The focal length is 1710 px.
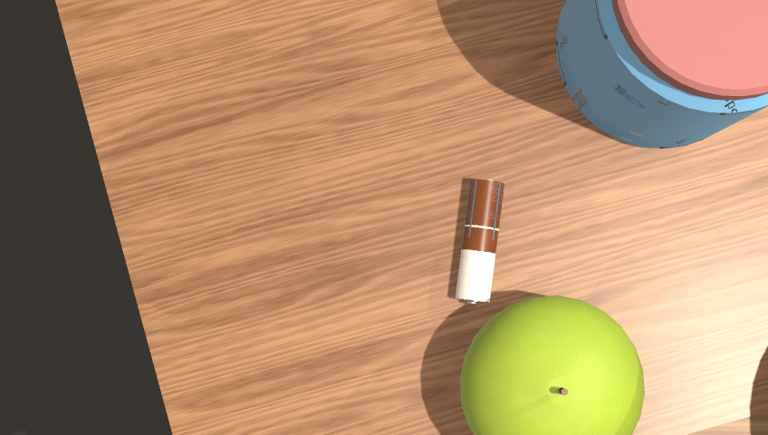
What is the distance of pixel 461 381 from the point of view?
671 mm

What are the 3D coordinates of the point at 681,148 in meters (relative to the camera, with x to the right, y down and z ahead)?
(0.125, -0.029, 0.716)

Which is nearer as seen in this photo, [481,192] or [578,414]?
[578,414]

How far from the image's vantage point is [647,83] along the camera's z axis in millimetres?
585

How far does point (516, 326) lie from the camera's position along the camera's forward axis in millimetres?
656

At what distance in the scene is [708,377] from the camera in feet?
2.333

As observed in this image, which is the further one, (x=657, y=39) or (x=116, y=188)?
(x=116, y=188)

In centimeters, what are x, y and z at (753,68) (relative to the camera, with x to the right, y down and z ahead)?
(12.2, -4.9, 56.6)

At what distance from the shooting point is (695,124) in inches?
24.49

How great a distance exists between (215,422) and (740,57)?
0.273 meters

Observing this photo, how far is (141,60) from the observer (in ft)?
2.348

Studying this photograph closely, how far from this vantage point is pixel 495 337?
2.162 ft

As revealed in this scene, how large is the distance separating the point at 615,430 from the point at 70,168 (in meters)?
0.875

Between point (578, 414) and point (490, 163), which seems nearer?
point (578, 414)

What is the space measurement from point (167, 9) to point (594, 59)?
0.635 ft

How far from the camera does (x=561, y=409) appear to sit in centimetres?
64.3

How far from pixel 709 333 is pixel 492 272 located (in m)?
0.095
